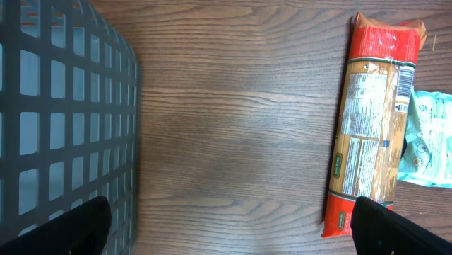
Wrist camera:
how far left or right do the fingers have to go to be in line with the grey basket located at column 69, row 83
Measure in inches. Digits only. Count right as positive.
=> -5.2
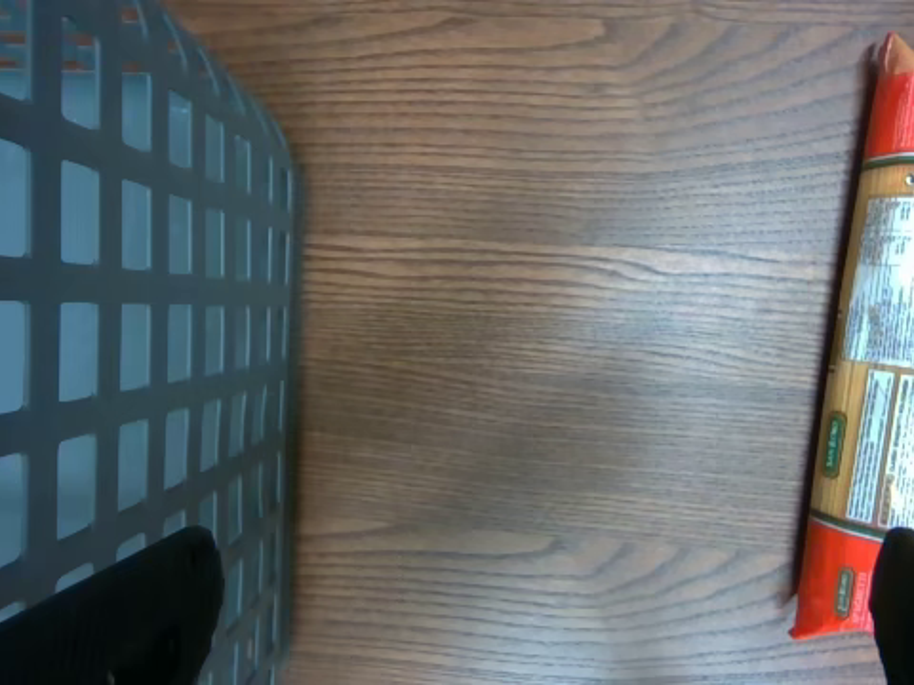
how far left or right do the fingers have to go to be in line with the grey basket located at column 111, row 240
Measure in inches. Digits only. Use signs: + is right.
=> -5.2
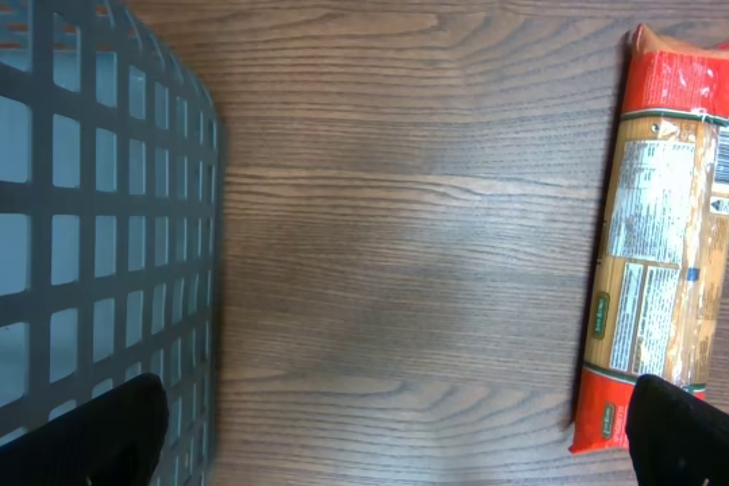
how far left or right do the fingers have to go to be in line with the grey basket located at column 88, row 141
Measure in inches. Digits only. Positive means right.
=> -5.2
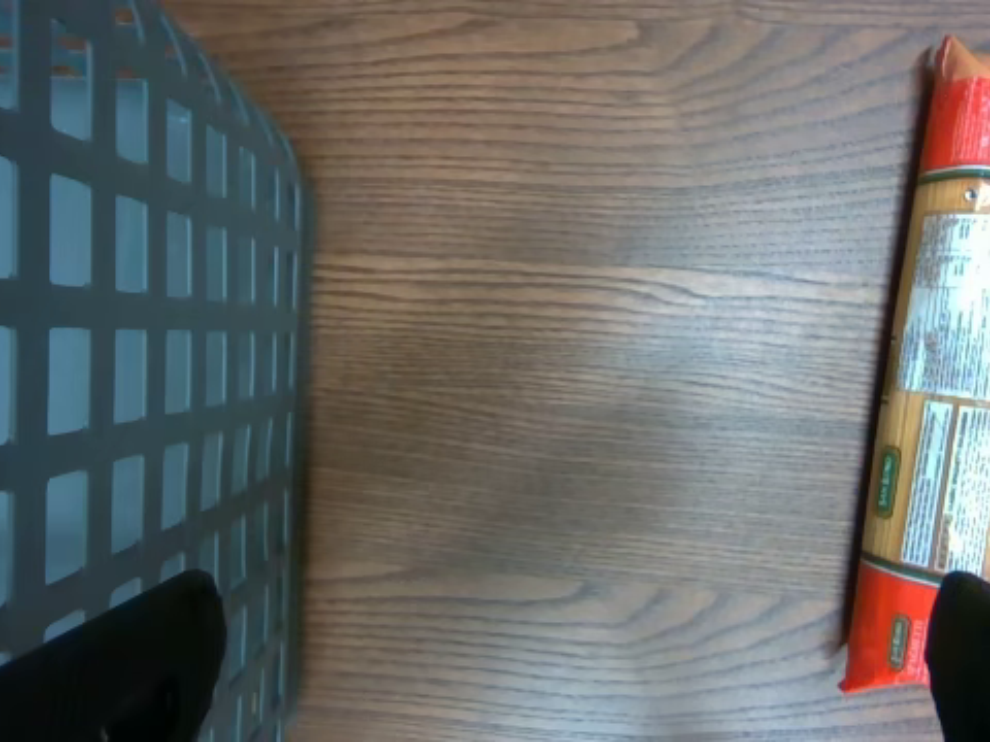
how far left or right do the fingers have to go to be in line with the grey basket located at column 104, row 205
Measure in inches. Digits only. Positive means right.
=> -5.2
